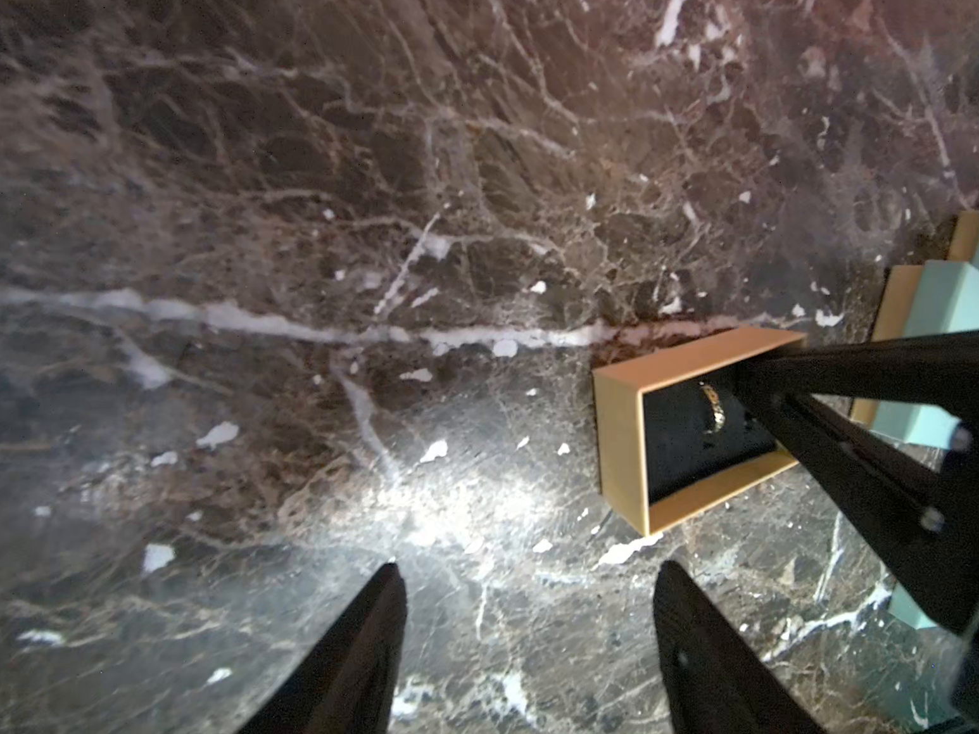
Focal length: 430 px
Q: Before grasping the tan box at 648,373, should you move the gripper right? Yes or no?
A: Yes
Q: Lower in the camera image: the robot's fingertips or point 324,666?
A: Point 324,666
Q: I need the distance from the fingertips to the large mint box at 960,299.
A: Roughly 22.7 cm
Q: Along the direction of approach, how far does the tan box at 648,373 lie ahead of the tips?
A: Roughly 5.5 cm
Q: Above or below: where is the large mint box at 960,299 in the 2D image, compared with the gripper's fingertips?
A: Above
